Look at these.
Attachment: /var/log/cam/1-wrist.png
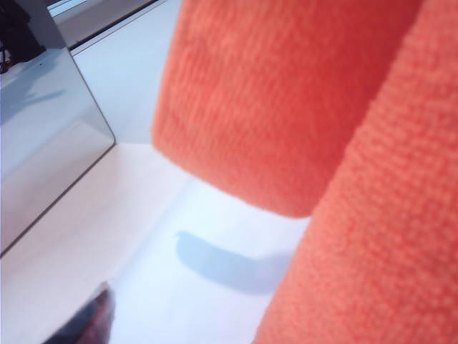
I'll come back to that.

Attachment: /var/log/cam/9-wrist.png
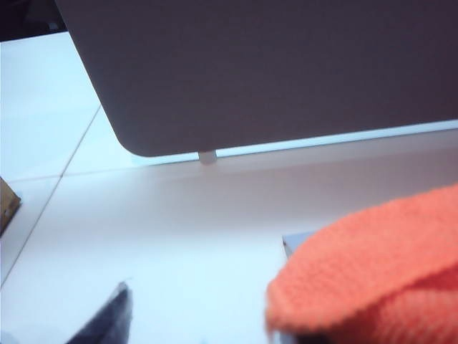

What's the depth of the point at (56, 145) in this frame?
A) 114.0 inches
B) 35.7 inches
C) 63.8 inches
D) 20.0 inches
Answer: D
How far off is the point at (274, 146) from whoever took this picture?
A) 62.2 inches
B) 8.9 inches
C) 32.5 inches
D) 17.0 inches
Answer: D
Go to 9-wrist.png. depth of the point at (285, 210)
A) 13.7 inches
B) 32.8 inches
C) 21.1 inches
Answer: A
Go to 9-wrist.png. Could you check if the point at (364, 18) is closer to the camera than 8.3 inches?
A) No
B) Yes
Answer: A
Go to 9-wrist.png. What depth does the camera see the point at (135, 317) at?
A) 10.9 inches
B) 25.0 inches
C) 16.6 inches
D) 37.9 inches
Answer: A
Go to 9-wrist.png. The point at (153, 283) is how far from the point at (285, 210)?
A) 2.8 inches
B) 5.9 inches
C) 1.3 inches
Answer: B
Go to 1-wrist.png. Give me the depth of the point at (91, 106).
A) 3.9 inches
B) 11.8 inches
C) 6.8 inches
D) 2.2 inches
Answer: B
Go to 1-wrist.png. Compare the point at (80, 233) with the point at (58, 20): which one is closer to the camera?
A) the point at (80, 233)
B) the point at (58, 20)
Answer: A
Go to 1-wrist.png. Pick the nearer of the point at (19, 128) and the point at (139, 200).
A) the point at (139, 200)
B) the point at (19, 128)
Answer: B
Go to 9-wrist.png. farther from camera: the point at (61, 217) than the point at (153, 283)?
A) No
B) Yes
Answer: B
